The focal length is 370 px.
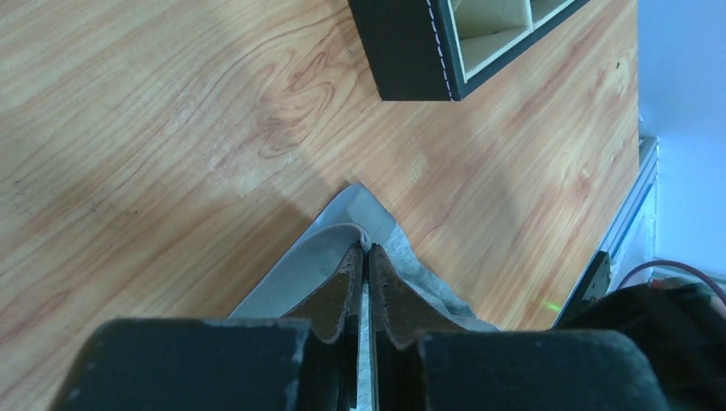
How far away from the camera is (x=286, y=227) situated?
0.17 metres

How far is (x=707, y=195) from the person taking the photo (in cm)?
55.6

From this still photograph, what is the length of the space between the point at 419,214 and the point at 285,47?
4.76 inches

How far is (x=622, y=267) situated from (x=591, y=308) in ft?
1.33

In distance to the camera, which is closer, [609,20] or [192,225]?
[192,225]

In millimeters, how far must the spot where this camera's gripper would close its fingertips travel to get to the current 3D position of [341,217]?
38

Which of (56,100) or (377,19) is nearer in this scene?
(56,100)

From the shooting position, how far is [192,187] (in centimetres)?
13.7

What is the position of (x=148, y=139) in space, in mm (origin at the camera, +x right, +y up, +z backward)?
(-75, 24, -125)

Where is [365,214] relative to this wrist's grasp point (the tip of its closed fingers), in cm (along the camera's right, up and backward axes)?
(0.0, 1.5, -4.3)

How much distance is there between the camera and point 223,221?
5.81 inches

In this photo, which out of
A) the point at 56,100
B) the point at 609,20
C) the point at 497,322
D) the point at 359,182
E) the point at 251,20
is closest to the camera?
the point at 56,100

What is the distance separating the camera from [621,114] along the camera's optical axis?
0.42 meters

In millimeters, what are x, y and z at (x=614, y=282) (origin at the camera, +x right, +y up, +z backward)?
(347, -105, -520)

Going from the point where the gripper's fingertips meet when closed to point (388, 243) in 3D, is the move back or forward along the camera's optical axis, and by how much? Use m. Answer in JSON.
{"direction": "forward", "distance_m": 0.055}

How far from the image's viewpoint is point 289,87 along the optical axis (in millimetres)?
154

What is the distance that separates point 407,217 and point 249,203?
0.317 feet

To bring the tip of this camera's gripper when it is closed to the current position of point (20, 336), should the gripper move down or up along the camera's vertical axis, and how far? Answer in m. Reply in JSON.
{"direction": "down", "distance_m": 0.022}

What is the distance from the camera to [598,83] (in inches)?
14.09

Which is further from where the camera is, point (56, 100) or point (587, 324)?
point (587, 324)

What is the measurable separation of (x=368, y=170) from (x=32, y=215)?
0.13 meters

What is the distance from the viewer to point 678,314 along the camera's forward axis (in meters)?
0.18

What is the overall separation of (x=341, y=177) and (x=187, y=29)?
87 mm

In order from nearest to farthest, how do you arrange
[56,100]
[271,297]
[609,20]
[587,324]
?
[56,100] < [271,297] < [587,324] < [609,20]

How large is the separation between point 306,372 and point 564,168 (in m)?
0.37

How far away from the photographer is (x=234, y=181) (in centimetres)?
14.7

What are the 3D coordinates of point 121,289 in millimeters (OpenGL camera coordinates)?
(-87, -28, -129)
